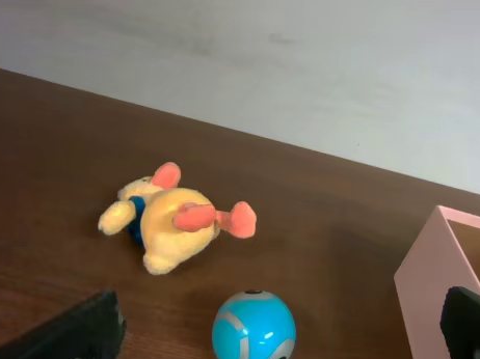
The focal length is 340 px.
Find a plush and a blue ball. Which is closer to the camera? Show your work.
Plush: pixel (170, 217), depth ≈ 27.7 cm
Blue ball: pixel (254, 325), depth ≈ 21.6 cm
Depths: 21.6 < 27.7
Closer: blue ball
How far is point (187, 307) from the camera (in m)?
0.277
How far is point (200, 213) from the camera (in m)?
0.254
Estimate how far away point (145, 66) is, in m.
0.558
